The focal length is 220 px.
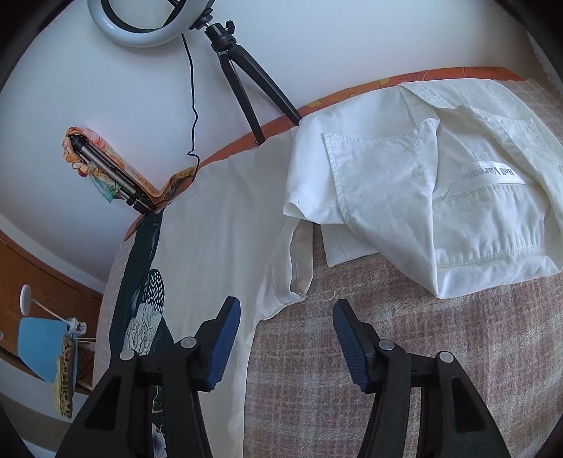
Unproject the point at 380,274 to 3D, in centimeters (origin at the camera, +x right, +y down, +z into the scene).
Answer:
(6.3, 1.9, 13.0)

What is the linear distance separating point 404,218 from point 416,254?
0.021 meters

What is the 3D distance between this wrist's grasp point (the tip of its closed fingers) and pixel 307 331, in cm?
3.0

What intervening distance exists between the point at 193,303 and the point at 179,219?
0.170m

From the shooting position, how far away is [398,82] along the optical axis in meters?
0.233

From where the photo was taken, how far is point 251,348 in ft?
0.511

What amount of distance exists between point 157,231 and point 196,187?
113mm

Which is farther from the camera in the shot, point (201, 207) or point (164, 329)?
point (201, 207)

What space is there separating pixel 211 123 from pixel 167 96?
105 mm

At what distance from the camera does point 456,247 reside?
76mm

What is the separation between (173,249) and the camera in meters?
0.292

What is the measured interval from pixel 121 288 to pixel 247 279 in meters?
0.366

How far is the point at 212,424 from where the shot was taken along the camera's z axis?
13.4 cm

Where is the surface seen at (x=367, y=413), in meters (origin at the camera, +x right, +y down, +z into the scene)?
(0.050, 0.100, 0.093)

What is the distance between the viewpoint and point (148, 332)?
0.241 meters

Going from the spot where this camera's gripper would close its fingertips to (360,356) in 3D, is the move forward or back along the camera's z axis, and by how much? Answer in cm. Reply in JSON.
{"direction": "back", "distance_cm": 5.8}

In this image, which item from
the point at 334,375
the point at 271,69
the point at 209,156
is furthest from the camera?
the point at 209,156

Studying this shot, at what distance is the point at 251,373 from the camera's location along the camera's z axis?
14.5cm

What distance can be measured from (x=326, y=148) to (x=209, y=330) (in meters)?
0.146

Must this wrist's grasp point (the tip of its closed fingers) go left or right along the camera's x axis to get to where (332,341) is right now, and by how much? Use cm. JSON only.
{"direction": "right", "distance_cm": 3.1}

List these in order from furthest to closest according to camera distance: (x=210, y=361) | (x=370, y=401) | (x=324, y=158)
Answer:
(x=324, y=158)
(x=370, y=401)
(x=210, y=361)

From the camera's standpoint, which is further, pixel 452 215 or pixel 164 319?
pixel 164 319

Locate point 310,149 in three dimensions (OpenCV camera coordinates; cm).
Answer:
(2.1, -7.3, 15.3)

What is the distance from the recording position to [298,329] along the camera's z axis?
0.144 m

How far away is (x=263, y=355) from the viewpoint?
0.148 meters

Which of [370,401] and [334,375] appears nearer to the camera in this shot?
[370,401]

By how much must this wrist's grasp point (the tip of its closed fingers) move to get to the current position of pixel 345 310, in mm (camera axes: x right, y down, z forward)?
(29, -5, -31)
